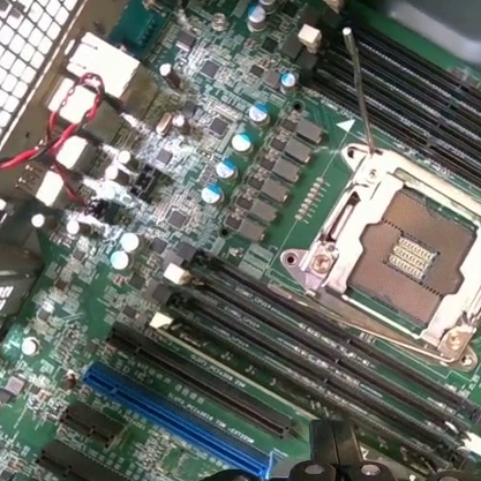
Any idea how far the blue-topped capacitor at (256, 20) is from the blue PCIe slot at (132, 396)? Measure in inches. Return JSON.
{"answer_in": 6.8}
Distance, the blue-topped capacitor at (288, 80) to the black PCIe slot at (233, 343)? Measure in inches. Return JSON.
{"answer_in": 4.7}
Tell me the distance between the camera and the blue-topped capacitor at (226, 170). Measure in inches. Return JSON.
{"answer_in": 7.8}
